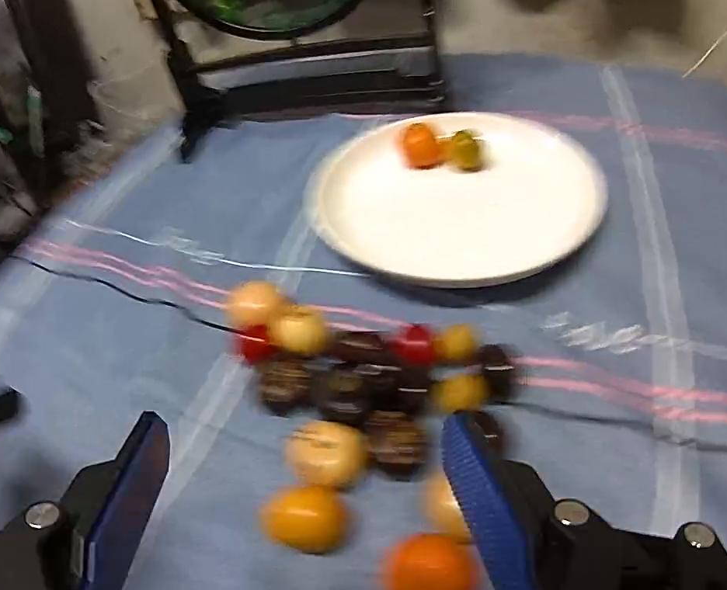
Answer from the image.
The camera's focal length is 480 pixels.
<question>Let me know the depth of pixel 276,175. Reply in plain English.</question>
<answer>The camera is separated from pixel 276,175 by 50.8 cm.</answer>
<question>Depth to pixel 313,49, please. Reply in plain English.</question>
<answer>In this image, the depth of pixel 313,49 is roughly 52.4 cm.</answer>
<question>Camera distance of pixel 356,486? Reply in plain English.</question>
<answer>Pixel 356,486 has a depth from the camera of 26.3 cm.</answer>
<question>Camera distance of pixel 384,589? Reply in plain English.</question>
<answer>The distance between the camera and pixel 384,589 comes out to 21.4 cm.</answer>
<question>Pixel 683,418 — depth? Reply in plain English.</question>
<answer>In this image, the depth of pixel 683,418 is roughly 24.1 cm.</answer>
